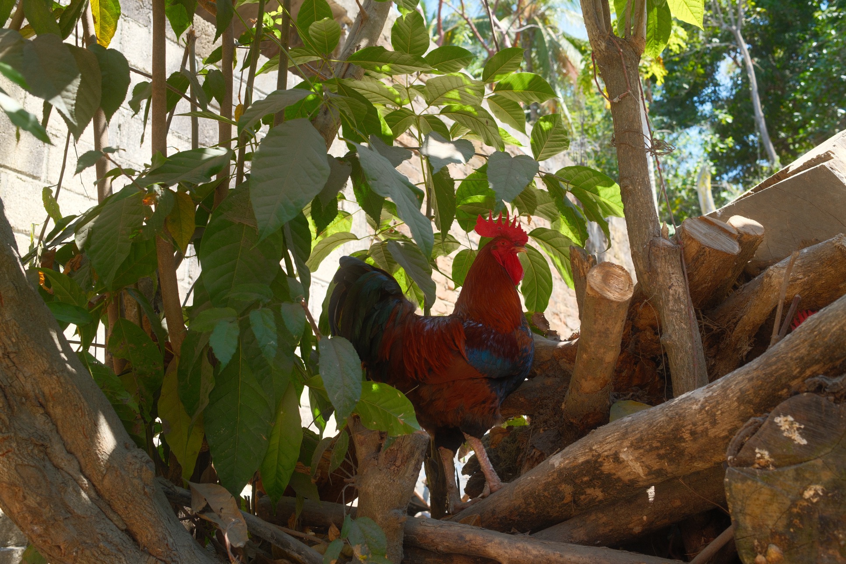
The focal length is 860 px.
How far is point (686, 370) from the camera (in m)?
1.143
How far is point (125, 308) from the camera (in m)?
1.084
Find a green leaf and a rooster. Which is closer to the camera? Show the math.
Green leaf: at (237, 424), depth ≈ 95.8 cm
Rooster: at (445, 346), depth ≈ 136.9 cm
Compare the depths: 95.8 < 136.9
Answer: green leaf
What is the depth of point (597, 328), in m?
1.114
